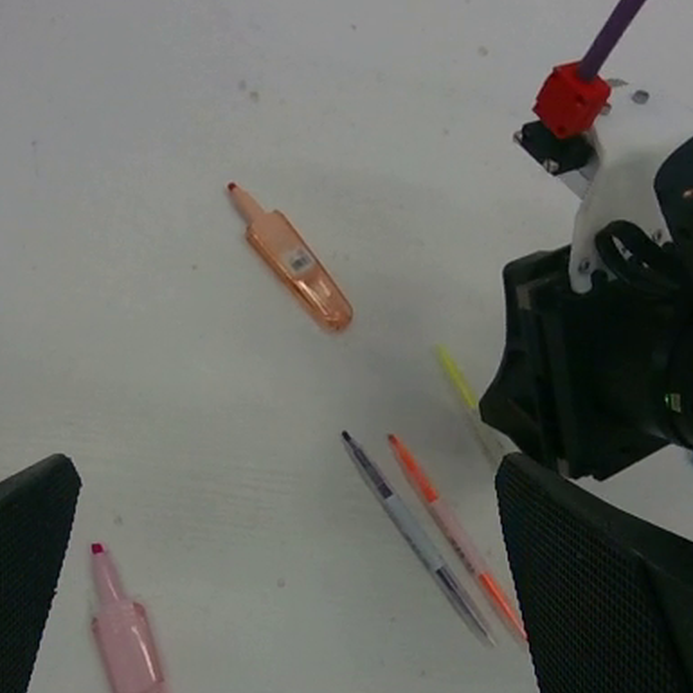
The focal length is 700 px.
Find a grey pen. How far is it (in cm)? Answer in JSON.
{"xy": [396, 508], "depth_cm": 39.6}
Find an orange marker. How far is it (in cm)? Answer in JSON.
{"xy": [272, 234], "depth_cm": 42.1}
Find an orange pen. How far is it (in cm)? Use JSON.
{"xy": [440, 512], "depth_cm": 40.1}
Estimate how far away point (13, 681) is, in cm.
12.0
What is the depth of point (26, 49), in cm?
43.8
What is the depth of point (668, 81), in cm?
53.9
